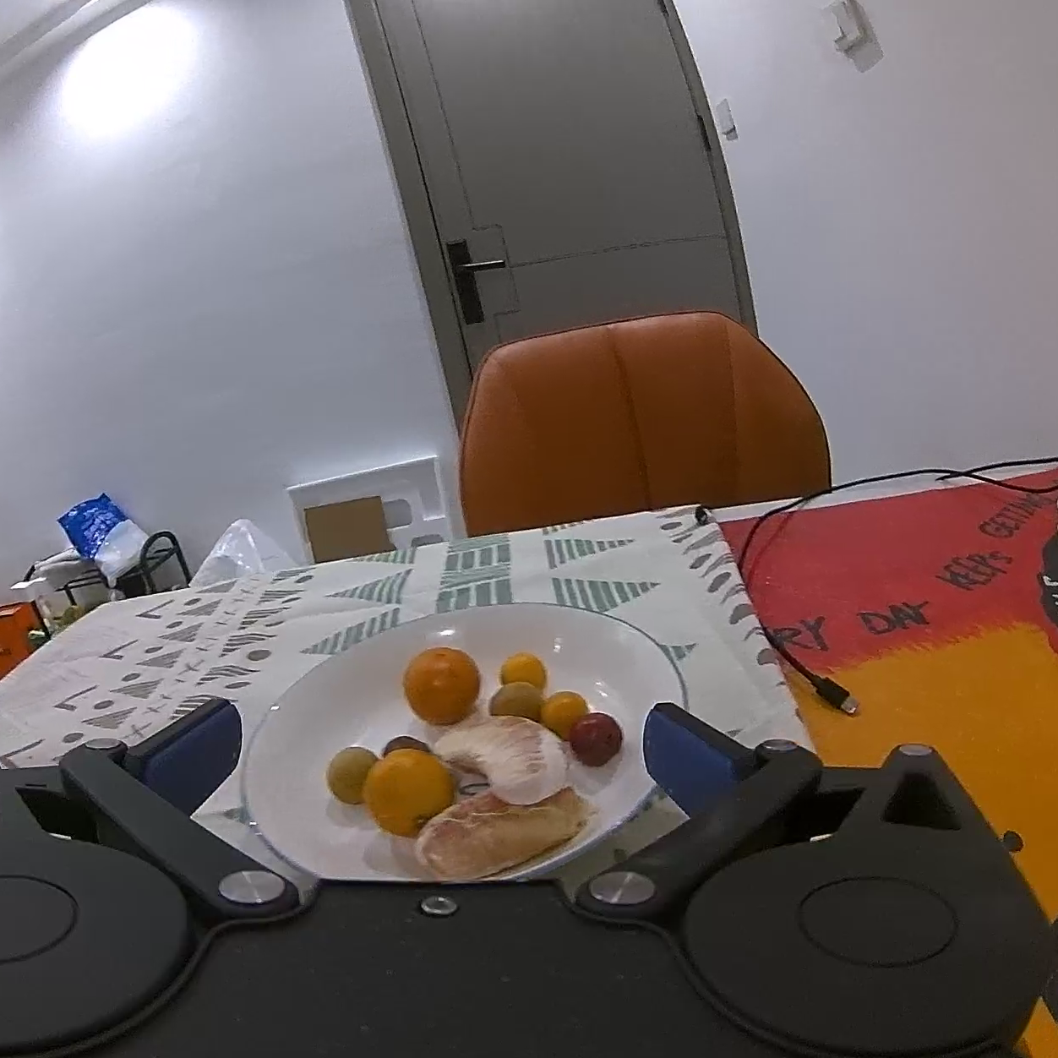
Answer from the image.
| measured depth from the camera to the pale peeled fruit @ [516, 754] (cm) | 24.7 |
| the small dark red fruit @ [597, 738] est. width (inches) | 0.9 |
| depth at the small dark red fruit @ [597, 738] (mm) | 266 |
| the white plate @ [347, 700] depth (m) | 0.343 |
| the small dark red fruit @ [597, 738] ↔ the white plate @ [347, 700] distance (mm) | 143 |
